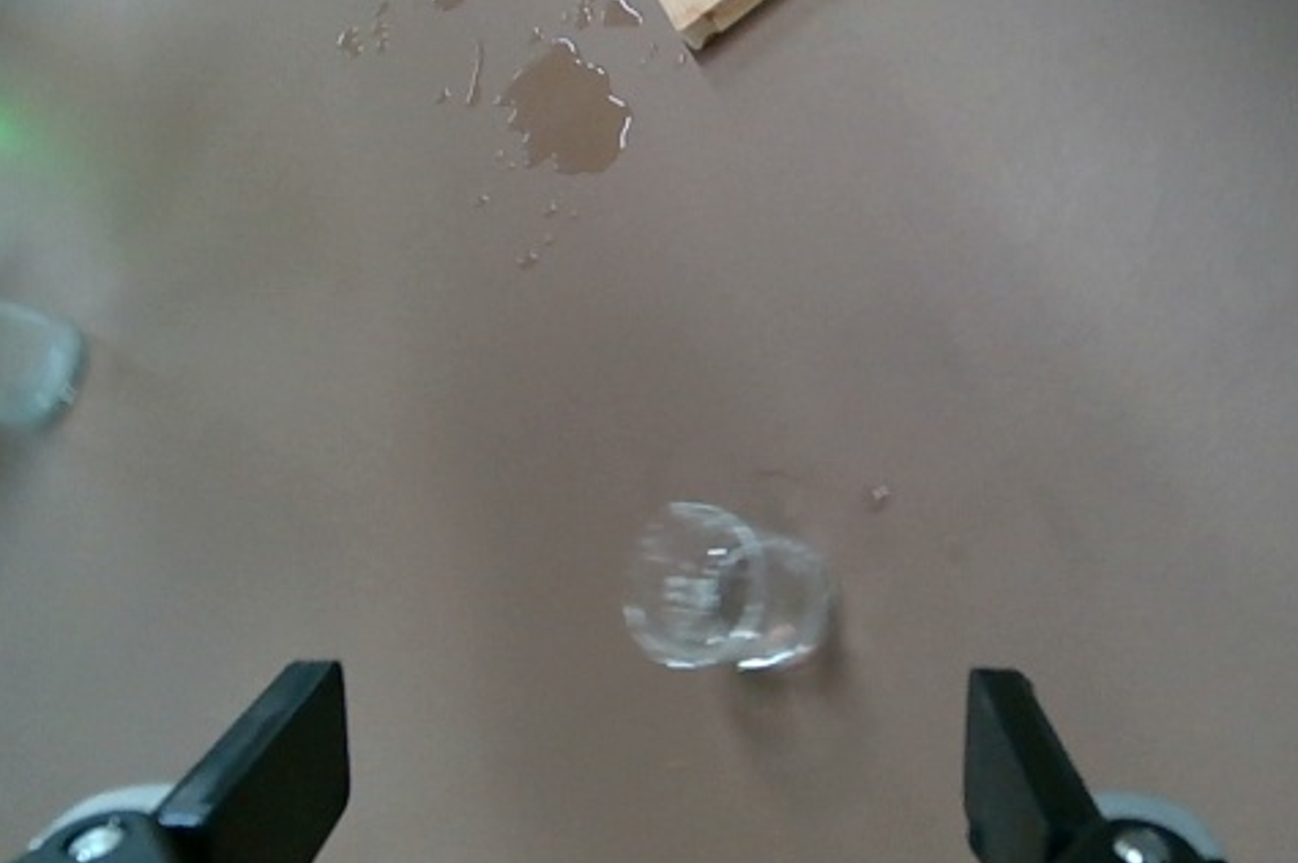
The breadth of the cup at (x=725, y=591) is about 5.3 cm.
